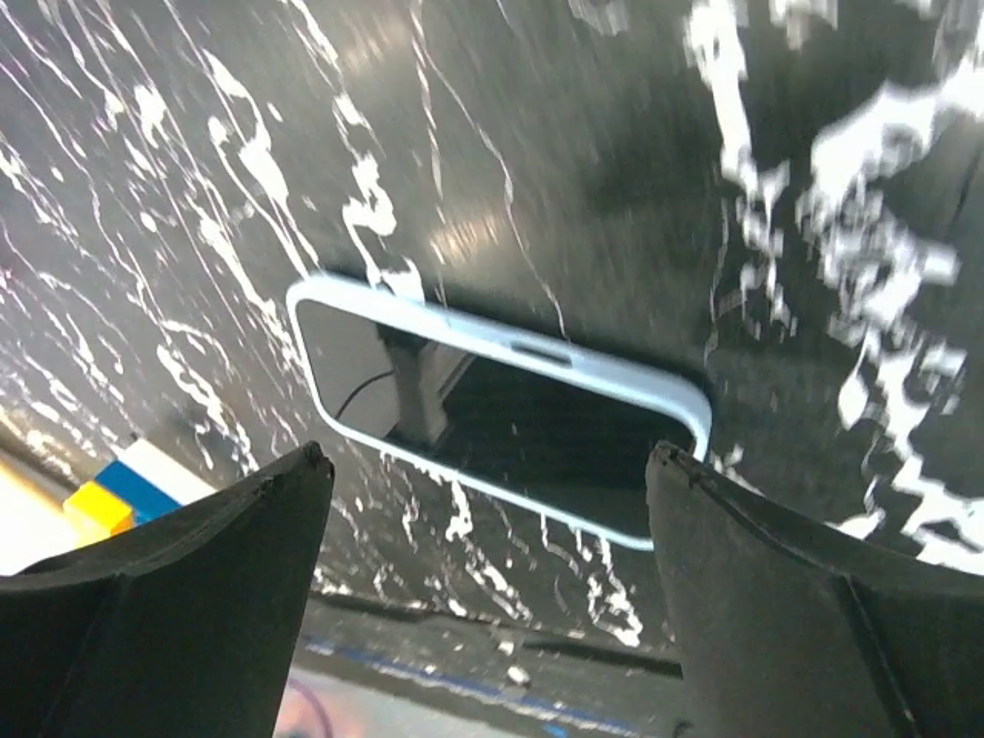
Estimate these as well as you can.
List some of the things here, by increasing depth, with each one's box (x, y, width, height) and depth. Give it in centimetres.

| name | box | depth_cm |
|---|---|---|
| light blue smartphone | [286, 272, 426, 278] | 19.7 |
| yellow and blue block | [63, 438, 152, 106] | 37.9 |

